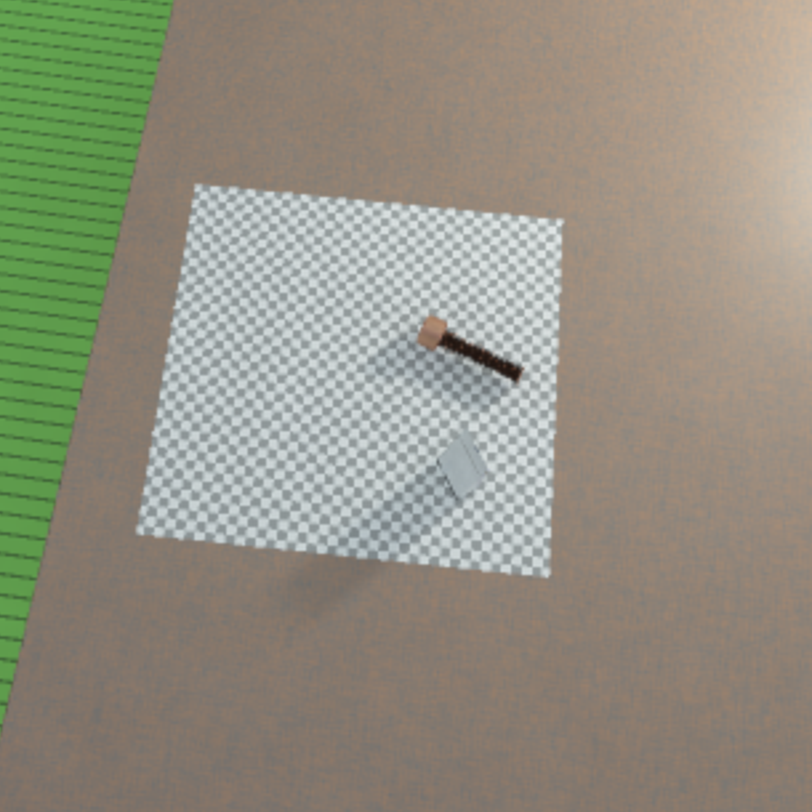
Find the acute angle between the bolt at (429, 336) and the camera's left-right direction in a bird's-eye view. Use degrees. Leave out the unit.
26

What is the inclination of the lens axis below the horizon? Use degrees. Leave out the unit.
73

